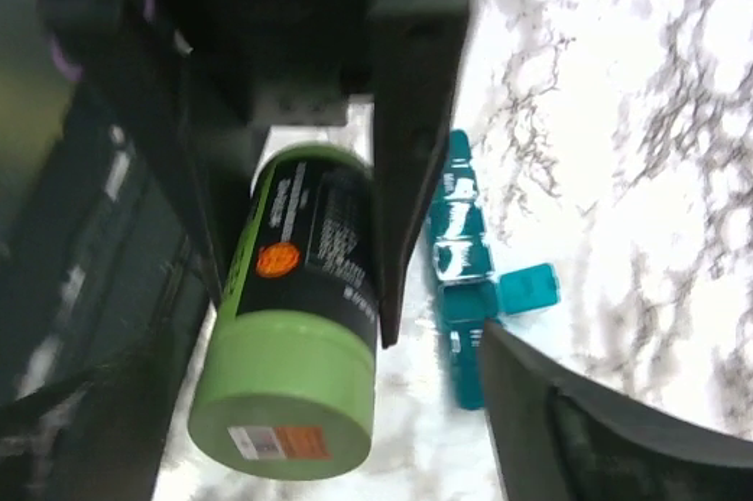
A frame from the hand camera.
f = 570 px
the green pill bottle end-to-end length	11 cm
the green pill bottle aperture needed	4 cm
